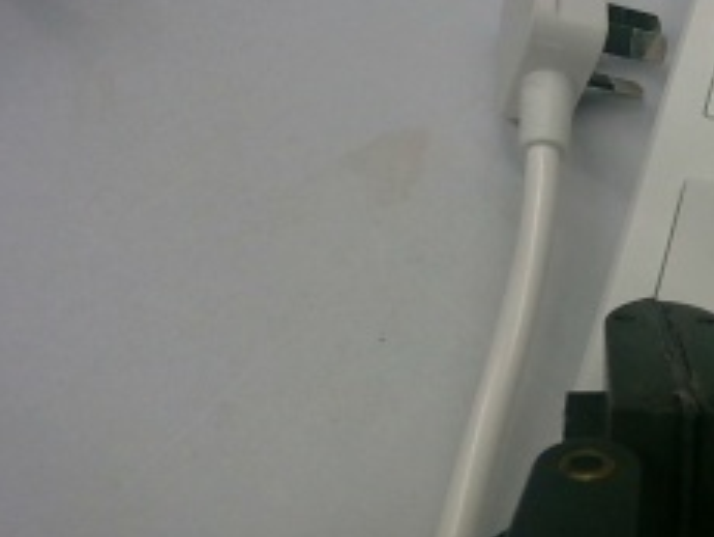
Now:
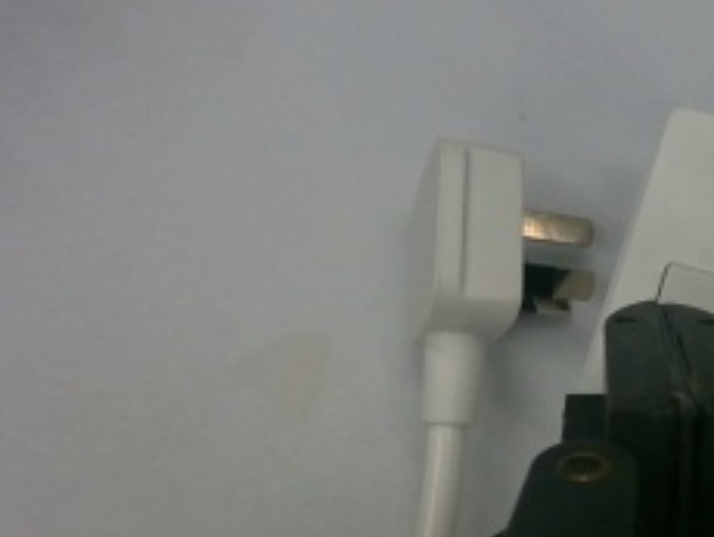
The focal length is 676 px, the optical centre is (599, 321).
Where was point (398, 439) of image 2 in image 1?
[491, 205]
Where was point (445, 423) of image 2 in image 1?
[544, 142]
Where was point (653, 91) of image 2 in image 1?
out of view
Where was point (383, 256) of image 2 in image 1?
[473, 67]
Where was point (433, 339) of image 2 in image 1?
[528, 78]
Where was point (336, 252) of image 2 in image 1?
[432, 67]
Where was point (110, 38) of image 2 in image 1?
out of view
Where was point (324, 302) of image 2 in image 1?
[422, 105]
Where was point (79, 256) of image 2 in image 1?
[207, 84]
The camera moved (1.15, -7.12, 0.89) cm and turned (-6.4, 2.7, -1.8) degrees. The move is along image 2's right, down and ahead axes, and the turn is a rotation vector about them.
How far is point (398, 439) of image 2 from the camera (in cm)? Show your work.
Same point in image 1: (491, 205)
Lens distortion: small
Corrected for the turn = (491, 205) rotated by (6.4, -2.7, 1.8) degrees = (460, 120)
Shift in y = 120 − 439 = -319 px
Pixels from centre = 120 − 321 = -201 px
Depth = (focal length × move down − pixels from centre × move ahead) ÷ shift = (676 × (-7.12) − (-201) × 0.89) ÷ (-319) = (-4813.12 − (-178.89)) ÷ (-319) = -4634.23 ÷ (-319) = 14.5 cm
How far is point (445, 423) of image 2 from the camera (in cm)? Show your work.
Same point in image 1: (544, 142)
Lens distortion: small
Corrected for the turn = (544, 142) rotated by (6.4, -2.7, 1.8) degrees = (516, 55)
Shift in y = 55 − 423 = -368 px
Pixels from centre = 55 − 321 = -266 px
Depth = (focal length × move down − pixels from centre × move ahead) ÷ shift = (676 × (-7.12) − (-266) × 0.89) ÷ (-368) = (-4813.12 − (-236.74)) ÷ (-368) = -4576.38 ÷ (-368) = 12.4 cm
